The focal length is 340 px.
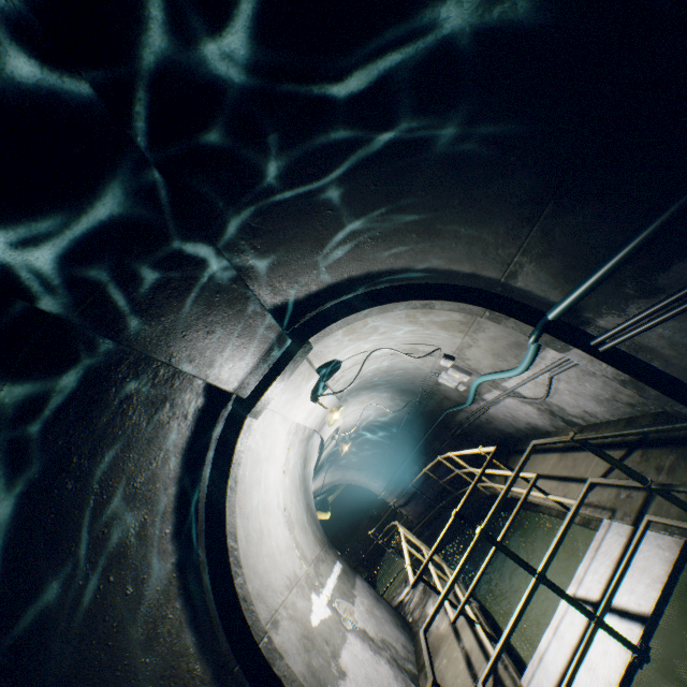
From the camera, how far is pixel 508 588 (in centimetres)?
657

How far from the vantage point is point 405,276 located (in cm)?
383

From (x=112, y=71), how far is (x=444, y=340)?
5.09 meters

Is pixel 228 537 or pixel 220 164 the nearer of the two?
pixel 220 164

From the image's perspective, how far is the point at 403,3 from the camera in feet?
5.04

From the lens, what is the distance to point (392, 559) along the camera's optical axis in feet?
61.8

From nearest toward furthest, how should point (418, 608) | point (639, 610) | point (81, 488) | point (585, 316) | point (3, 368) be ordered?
1. point (3, 368)
2. point (81, 488)
3. point (639, 610)
4. point (585, 316)
5. point (418, 608)

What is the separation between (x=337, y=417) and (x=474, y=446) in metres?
5.66

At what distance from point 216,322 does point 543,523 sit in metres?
7.23

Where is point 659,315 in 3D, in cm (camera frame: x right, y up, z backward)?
(248, 22, -270)

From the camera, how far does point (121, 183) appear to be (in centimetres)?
151

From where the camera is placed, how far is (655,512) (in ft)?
10.1

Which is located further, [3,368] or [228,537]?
[228,537]

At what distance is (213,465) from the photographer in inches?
141

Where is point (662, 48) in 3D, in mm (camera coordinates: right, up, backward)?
(1440, 1329, -1549)

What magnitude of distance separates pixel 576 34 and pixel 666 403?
11.2 feet

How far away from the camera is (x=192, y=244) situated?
6.59ft

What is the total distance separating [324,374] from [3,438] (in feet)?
14.9

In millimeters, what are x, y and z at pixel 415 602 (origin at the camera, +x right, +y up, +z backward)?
(1577, -5642, -7477)

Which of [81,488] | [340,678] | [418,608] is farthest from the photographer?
[418,608]

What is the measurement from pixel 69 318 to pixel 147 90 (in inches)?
42.9

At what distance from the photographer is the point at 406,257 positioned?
346cm

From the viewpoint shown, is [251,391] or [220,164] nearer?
[220,164]
